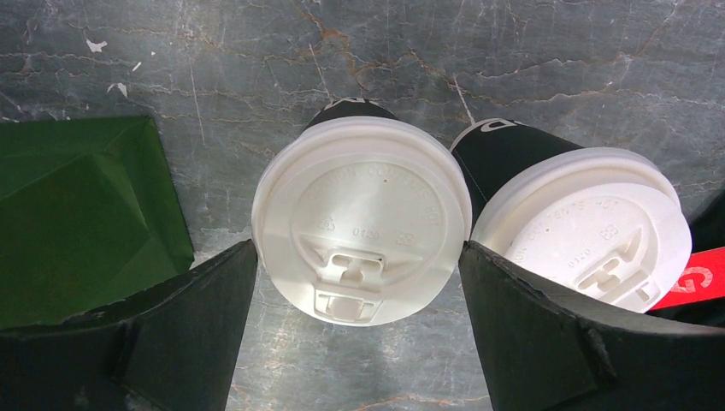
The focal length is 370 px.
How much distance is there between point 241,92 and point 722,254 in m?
0.358

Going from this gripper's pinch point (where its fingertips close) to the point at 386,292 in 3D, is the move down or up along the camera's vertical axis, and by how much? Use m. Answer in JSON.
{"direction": "down", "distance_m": 0.019}

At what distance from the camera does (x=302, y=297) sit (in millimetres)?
155

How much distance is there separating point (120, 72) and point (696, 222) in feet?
1.391

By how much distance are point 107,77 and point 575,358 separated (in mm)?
264

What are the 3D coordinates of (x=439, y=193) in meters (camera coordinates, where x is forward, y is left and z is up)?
(0.135, -0.029, 0.005)

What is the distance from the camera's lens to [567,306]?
81 millimetres

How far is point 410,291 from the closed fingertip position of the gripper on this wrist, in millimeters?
30

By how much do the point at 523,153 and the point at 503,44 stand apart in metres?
0.088

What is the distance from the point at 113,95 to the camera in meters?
0.223

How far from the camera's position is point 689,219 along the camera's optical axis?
29.0cm

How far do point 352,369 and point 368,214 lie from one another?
265mm

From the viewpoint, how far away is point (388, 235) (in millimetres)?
143

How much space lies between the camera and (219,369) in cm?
11.0

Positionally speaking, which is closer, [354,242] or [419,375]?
[354,242]

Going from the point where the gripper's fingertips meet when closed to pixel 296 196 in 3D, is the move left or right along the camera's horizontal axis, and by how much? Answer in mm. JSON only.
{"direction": "left", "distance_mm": 22}

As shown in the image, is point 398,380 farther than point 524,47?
Yes

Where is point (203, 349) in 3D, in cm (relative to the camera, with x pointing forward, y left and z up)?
(9.9, 4.2, -3.8)

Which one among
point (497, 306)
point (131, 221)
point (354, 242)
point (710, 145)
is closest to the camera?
point (497, 306)

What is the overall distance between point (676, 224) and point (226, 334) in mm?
172

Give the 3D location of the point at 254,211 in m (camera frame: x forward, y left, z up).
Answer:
(0.141, 0.041, -0.002)

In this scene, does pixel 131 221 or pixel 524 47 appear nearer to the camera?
pixel 131 221

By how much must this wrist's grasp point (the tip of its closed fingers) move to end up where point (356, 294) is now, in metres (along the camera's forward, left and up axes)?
(0.004, 0.000, -0.020)

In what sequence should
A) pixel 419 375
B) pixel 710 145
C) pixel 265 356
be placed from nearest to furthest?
pixel 710 145 → pixel 265 356 → pixel 419 375

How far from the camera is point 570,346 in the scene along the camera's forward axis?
71mm

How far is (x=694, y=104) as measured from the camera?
245mm

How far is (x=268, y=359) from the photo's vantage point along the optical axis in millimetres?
342
